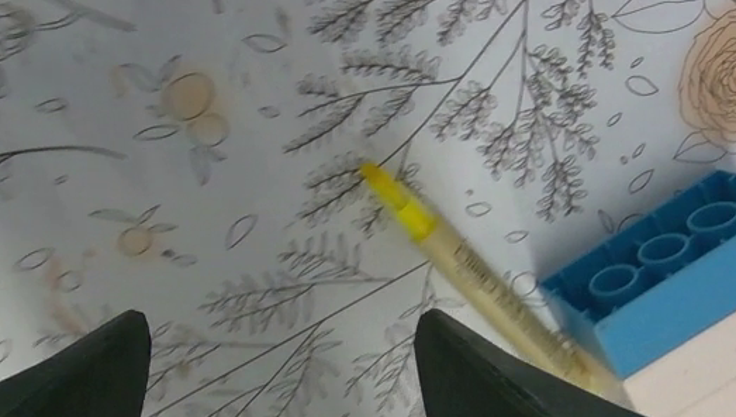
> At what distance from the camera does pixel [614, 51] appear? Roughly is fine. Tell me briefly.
Somewhere near 182 mm.
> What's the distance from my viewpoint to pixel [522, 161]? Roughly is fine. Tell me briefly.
Roughly 183 mm from the viewpoint.
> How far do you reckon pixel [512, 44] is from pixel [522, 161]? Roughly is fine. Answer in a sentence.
It comes to 32 mm.
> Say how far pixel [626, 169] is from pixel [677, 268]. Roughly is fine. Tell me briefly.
Best guess: 33 mm.
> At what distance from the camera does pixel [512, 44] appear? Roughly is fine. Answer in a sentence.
It's 174 mm away.
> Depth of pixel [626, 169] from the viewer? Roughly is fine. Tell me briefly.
191 mm or so.
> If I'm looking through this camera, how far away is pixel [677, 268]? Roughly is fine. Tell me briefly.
Somewhere near 176 mm.
